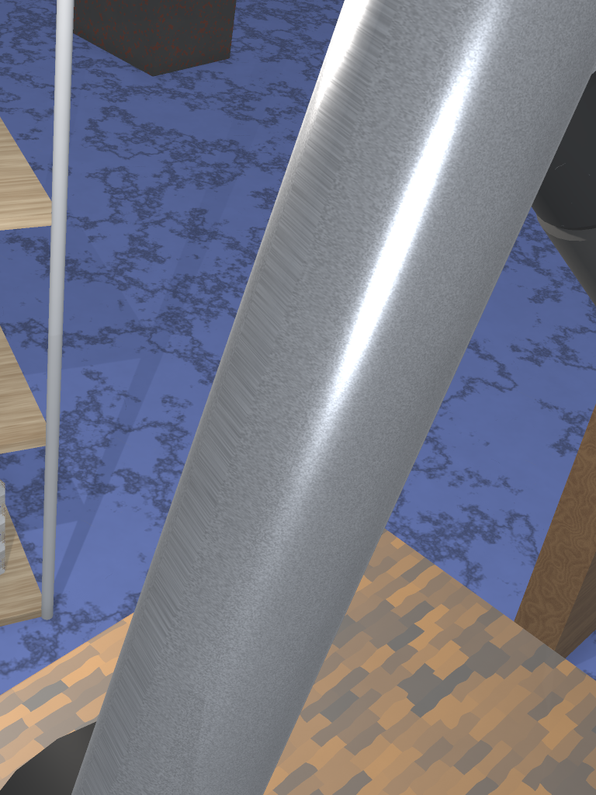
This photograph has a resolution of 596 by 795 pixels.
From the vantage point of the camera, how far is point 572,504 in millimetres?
1531

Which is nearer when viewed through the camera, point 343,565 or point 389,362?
point 389,362

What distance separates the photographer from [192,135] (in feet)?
9.793

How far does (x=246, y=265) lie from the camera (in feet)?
8.216

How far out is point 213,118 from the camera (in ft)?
10.131

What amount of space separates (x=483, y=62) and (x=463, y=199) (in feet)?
0.102

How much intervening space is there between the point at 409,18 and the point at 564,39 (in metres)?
0.034

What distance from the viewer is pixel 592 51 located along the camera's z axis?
261mm

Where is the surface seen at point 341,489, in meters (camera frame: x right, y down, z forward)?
(0.011, 0.024, 0.305)

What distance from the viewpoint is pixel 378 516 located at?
1.048ft

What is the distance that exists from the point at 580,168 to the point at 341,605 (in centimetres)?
16.9

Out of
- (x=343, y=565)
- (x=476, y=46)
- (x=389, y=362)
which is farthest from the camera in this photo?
(x=343, y=565)

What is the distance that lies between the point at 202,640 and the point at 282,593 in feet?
0.097

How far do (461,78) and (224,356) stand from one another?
0.340 ft

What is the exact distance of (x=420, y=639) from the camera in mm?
795

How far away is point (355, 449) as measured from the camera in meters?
0.298

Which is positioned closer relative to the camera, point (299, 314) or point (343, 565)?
point (299, 314)

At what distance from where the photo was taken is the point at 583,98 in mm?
375

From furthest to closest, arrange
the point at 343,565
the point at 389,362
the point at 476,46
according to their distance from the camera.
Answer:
the point at 343,565
the point at 389,362
the point at 476,46

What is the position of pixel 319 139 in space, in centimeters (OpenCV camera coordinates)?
(0.5, -6.1, 27.6)

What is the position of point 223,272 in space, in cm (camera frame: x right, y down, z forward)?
(-15.8, -26.5, 246.9)

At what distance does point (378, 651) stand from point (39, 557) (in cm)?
105.4

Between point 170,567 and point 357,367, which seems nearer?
point 357,367
